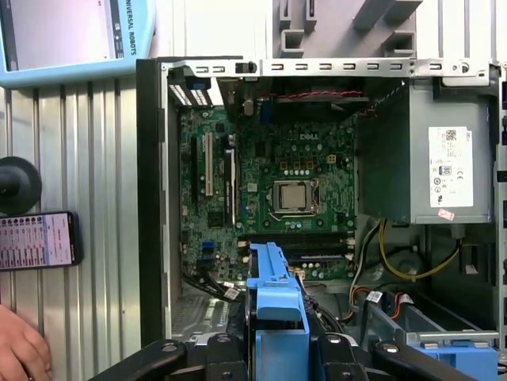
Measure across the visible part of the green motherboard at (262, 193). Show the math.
Real size ~ 24.3 cm
Edge pixels: (181, 193), (354, 193)
Size in pixels = 354 - 181 = 173 px
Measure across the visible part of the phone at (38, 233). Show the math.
Real size ~ 7.7 cm
Edge pixels: (37, 213), (41, 267)
Size in pixels = sqrt((41 - 37)**2 + (267 - 213)**2) = 54 px
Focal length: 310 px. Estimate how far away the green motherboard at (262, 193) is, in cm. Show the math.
Distance = focal length * real size / size in pixels = 310 * 24.3 / 173 = 43.5 cm
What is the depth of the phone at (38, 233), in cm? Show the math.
Distance = focal length * real size / size in pixels = 310 * 7.7 / 54 = 44.2 cm
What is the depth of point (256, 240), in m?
0.43
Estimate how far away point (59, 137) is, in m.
0.45
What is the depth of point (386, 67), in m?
0.29
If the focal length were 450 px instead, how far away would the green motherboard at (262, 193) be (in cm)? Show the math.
Distance = focal length * real size / size in pixels = 450 * 24.3 / 173 = 63.2 cm
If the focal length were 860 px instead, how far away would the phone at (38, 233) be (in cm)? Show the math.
Distance = focal length * real size / size in pixels = 860 * 7.7 / 54 = 122.6 cm
